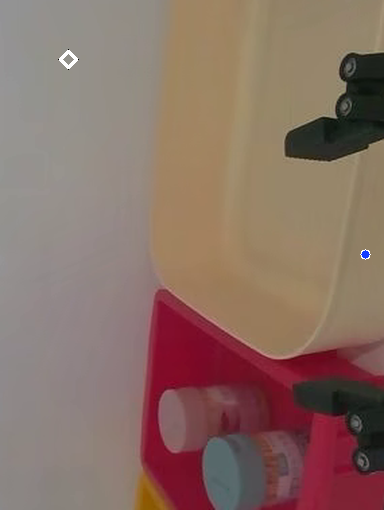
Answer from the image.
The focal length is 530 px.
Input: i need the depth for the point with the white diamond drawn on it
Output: 47 cm
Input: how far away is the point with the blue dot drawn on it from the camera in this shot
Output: 25 cm
